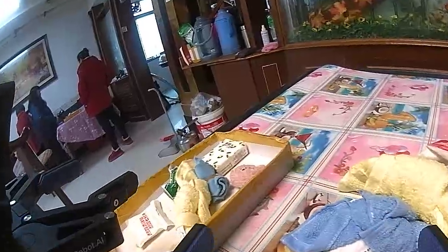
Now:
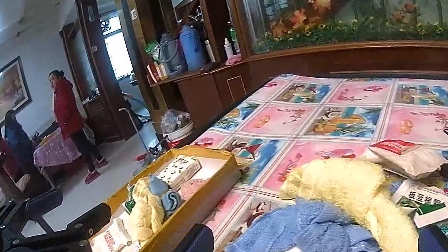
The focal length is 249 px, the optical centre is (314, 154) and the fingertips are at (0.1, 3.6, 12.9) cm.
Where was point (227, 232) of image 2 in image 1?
[283, 222]
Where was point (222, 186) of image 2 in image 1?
[275, 174]
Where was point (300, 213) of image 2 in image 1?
[373, 207]
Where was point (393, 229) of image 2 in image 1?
out of view
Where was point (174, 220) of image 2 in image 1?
[228, 206]
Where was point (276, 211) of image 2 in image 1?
[339, 203]
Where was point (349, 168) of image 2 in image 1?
[420, 165]
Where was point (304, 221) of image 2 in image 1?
[378, 215]
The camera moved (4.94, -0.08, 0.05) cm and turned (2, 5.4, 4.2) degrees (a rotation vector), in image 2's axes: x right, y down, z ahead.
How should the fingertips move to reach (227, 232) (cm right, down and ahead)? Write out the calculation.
In image 1: (283, 222)
Lens distortion: too large to triangulate
Depth ≈ 28.7 cm
Right of the camera ≈ -10.9 cm
Down from the camera ≈ 9.8 cm
Offset = (right, down, depth) - fingertips = (-10.9, 9.8, 28.7) - (0.1, 3.6, 12.9) = (-11.0, 6.2, 15.8) cm
Is that point where the fingertips would close? no
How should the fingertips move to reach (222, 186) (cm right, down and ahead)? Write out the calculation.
In image 1: (275, 174)
Lens distortion: too large to triangulate
Depth ≈ 34.2 cm
Right of the camera ≈ -13.3 cm
Down from the camera ≈ 4.7 cm
Offset = (right, down, depth) - fingertips = (-13.3, 4.7, 34.2) - (0.1, 3.6, 12.9) = (-13.4, 1.1, 21.3) cm
Is that point where the fingertips would close? no
